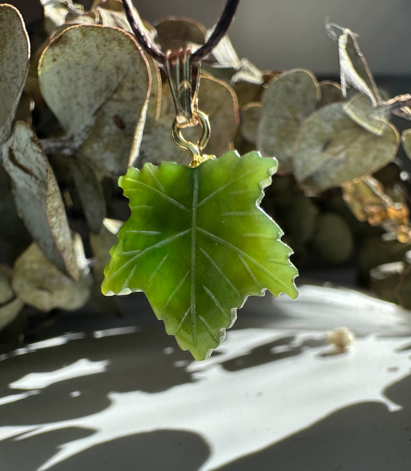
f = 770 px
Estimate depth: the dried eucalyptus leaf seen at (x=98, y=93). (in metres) 0.103m
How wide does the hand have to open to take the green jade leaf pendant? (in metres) 0.023m
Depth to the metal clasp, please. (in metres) 0.099m
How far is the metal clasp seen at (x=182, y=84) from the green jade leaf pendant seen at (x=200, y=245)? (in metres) 0.022m
